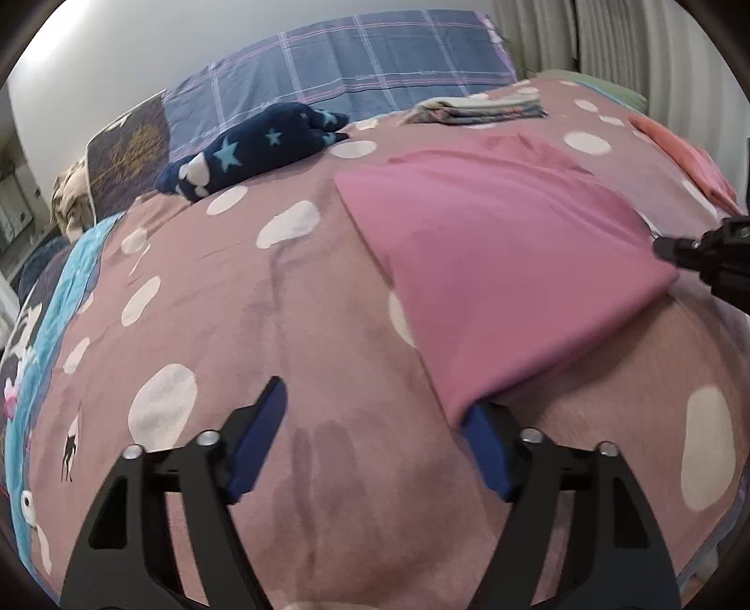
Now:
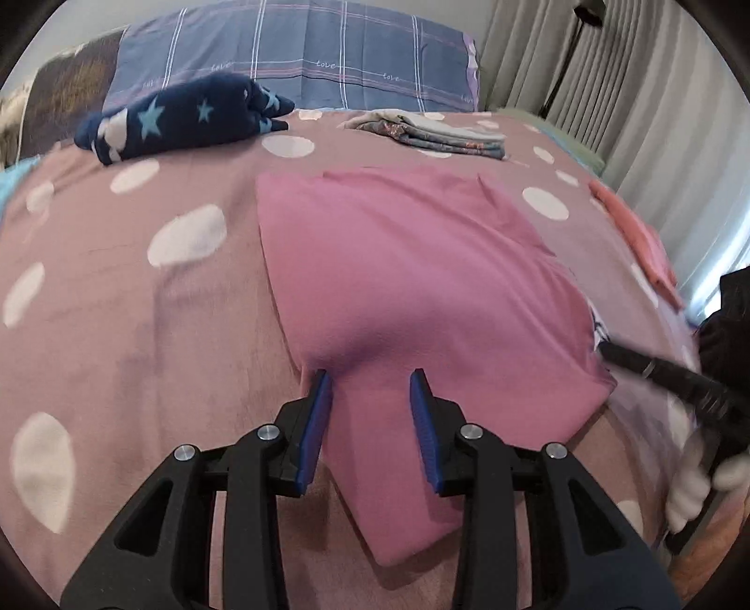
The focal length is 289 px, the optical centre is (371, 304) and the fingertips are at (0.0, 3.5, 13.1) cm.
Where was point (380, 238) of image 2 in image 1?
[440, 189]
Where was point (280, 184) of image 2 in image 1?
[356, 174]
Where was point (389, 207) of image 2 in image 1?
[444, 169]
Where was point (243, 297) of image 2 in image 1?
[342, 251]
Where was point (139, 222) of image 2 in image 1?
[243, 227]
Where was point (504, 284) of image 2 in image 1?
[546, 198]
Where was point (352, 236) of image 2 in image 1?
[418, 191]
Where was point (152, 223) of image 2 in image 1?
[255, 224]
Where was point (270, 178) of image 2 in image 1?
[347, 173]
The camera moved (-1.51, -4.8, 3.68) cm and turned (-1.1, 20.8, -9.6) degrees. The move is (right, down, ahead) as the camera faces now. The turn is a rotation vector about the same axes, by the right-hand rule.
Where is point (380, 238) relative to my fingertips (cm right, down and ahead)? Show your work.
Match in image 1: (440, 189)
Lens distortion: too large to triangulate
Depth ~ 17.4 cm
Right of the camera = (x - centre x) * depth / focal length = (380 - 371) * 17.4 / 289 = 0.5 cm
Down from the camera = (y - centre y) * depth / focal length = (238 - 304) * 17.4 / 289 = -4.0 cm
Offset = (right, down, depth) - fingertips = (0.5, -4.0, 17.4) - (0.0, 3.5, 13.1) = (0.5, -7.5, 4.3) cm
Between the fingers? no
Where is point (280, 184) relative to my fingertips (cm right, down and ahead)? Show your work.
Match in image 1: (356, 174)
Lens distortion: noticeable, but triangulation still works here
Without the rotation = (356, 174) rotated by (1.1, -20.8, 9.6) degrees = (269, 147)
Parallax in y = 147 - 184 = -37 px
Pixels from centre = 147 - 304 = -157 px
Depth = (focal length * move down - pixels from centre * move ahead) / parallax = (289 * (-4.8) - (-157) * 3.68) / (-37) = (-1387.2 - (-577.76)) / (-37) = -809.44 / (-37) = 21.9 cm
Right of the camera ~ -7.6 cm
Down from the camera ~ -10.1 cm
Offset = (right, down, depth) - fingertips = (-7.6, -10.1, 21.9) - (0.0, 3.5, 13.1) = (-7.6, -13.6, 8.8) cm
Between the fingers? no
